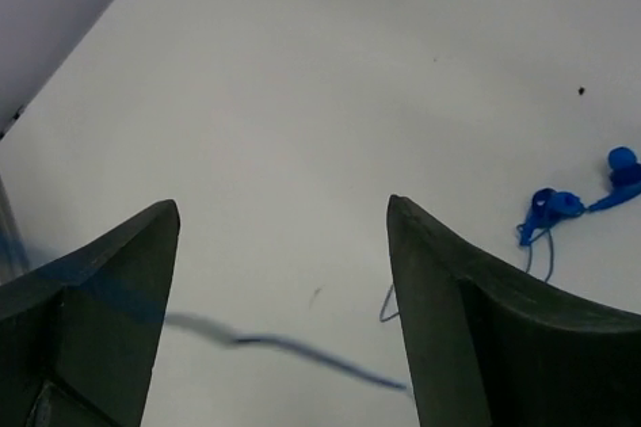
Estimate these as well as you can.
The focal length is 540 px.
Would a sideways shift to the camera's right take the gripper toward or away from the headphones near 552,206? Toward.
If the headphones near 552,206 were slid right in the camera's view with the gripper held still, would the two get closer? No.
